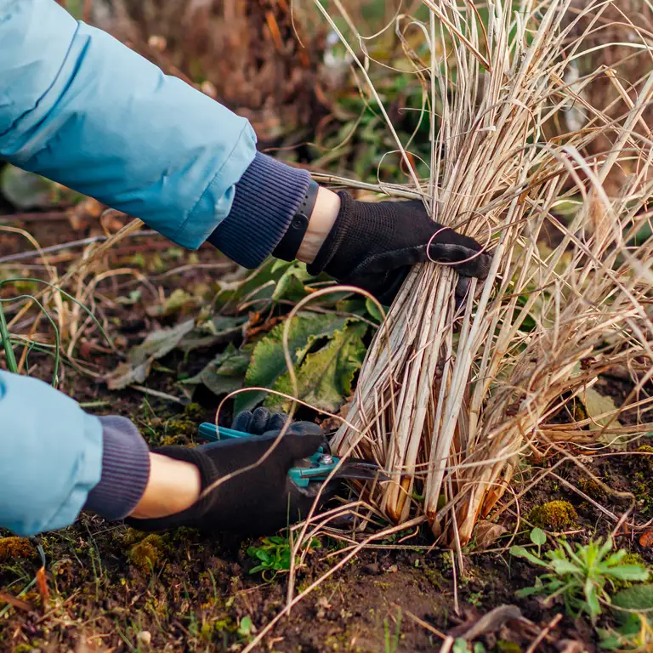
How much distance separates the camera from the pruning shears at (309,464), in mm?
Roughly 952 millimetres.
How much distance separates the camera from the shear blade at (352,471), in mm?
Roughly 958 millimetres.
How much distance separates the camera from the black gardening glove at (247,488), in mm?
Roughly 909 millimetres.
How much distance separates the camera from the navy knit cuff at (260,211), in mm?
Roughly 979 millimetres.
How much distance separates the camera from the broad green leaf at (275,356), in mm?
Roughly 1140 millimetres.
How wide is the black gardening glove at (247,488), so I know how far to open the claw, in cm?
Roughly 9.0 centimetres.
